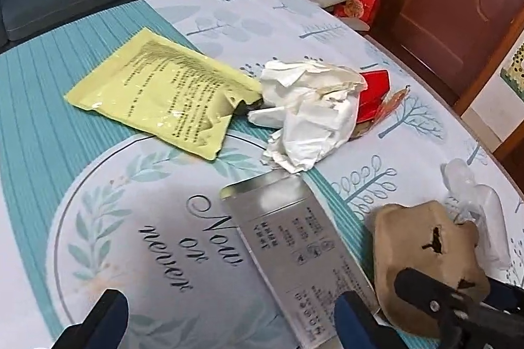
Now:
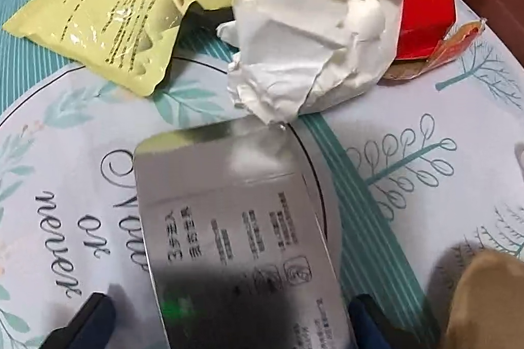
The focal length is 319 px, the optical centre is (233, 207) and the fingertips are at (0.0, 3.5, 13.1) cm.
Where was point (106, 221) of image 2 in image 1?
[201, 240]
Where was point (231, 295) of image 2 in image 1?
[299, 262]
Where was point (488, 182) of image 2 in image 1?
[421, 191]
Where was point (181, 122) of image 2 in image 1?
[234, 176]
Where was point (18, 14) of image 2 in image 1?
[76, 89]
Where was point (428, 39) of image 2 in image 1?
[372, 106]
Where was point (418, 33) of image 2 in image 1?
[366, 104]
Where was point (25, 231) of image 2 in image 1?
[136, 254]
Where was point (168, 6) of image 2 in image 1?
[223, 101]
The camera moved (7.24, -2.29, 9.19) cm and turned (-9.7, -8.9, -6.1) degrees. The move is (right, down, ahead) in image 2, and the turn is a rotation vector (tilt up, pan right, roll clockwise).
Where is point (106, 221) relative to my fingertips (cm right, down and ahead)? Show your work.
Match in image 1: (201, 240)
Lens distortion: small
Corrected for the turn = (201, 240) rotated by (9.7, 8.9, 6.1) degrees = (250, 185)
Disparity in x = 250 - 106 = 144 px
Pixels from centre = 250 - 233 = 17 px
Depth = (focal length · move right - pixels from centre · move ahead) / disparity = (319 · 7.24 - 17 · 9.19) / 144 = (2309.56 - 156.23) / 144 = 2153.33 / 144 = 15.0 cm
Right of the camera ≈ -6.3 cm
Down from the camera ≈ 0.7 cm
Offset = (right, down, depth) - fingertips = (-6.3, 0.7, 15.0) - (0.0, 3.5, 13.1) = (-6.3, -2.8, 1.9) cm
Between the fingers? no
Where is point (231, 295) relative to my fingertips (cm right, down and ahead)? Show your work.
Match in image 1: (299, 262)
Lens distortion: small
Corrected for the turn = (299, 262) rotated by (9.7, 8.9, 6.1) degrees = (348, 218)
Disparity in x = 348 - 231 = 117 px
Pixels from centre = 348 - 233 = 115 px
Depth = (focal length · move right - pixels from centre · move ahead) / disparity = (319 · 7.24 - 115 · 9.19) / 117 = (2309.56 - 1056.85) / 117 = 1252.71 / 117 = 10.7 cm
Right of the camera = (x - centre x) · depth / focal length = (231 - 233) · 10.7 / 319 = -0.1 cm
Down from the camera = (y - centre y) · depth / focal length = (295 - 207) · 10.7 / 319 = 3.0 cm
Offset = (right, down, depth) - fingertips = (-0.1, 3.0, 10.7) - (0.0, 3.5, 13.1) = (-0.1, -0.5, -2.4) cm
Between the fingers? maybe
